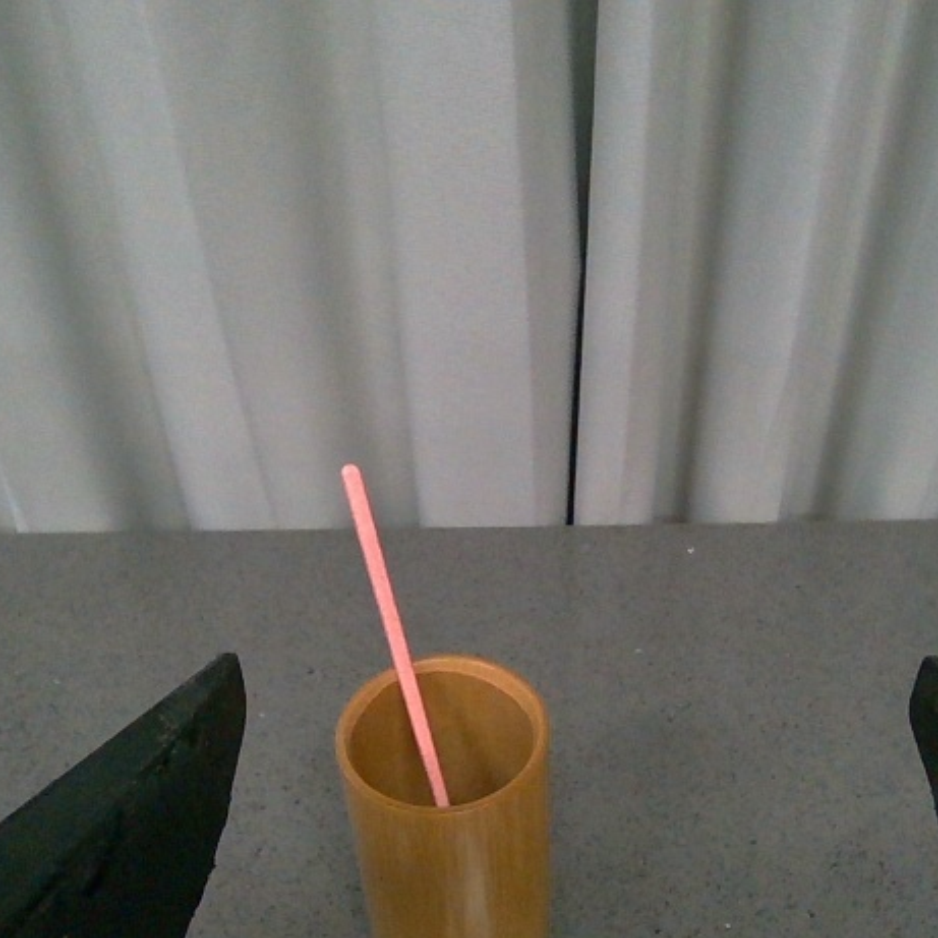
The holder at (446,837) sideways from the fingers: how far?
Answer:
1 inch left or so.
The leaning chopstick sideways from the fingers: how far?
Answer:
2 inches left or so.
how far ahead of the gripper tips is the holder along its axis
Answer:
Roughly 4 inches ahead of the tips.
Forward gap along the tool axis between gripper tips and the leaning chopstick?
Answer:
Around 7 inches forward.
